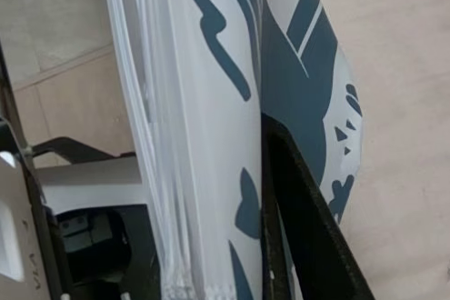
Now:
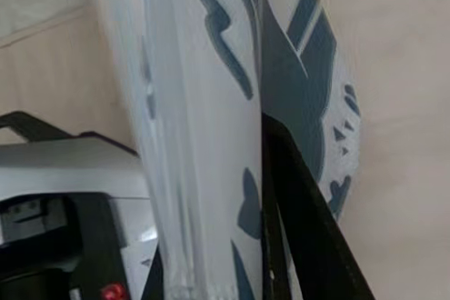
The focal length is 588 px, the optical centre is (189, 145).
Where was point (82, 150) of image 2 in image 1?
[124, 168]
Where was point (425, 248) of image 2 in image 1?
out of view
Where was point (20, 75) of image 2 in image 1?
[49, 110]
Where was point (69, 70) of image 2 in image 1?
[96, 104]
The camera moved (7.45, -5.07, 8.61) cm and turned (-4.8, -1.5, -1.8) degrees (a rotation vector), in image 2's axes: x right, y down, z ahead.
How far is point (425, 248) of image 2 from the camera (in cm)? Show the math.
Match in image 1: out of view, so can't triangulate
Depth by eye: about 19.9 cm
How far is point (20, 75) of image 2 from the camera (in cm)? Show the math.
Match in image 1: (49, 110)
Lens distortion: small
With the camera's turn undone = (49, 110) rotated by (4.8, 1.5, 1.8) degrees = (66, 56)
Parallax in x = 66 - 20 = 46 px
Pixels from centre = 66 - 189 = -123 px
Depth = (focal length * move right - pixels from centre * move ahead) / parallax = (588 * 7.45 - (-123) * 8.61) / 46 = (4380.6 - (-1059.03)) / 46 = 5439.63 / 46 = 118.3 cm
